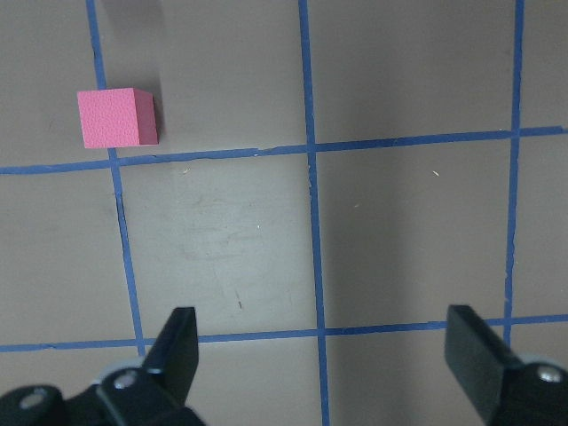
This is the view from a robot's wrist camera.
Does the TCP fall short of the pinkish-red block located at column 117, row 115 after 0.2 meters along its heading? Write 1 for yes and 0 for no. 1
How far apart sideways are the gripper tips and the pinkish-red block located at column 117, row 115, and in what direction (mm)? Left by 201 millimeters.
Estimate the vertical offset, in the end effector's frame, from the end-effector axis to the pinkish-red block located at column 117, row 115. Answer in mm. Up by 80 millimeters.
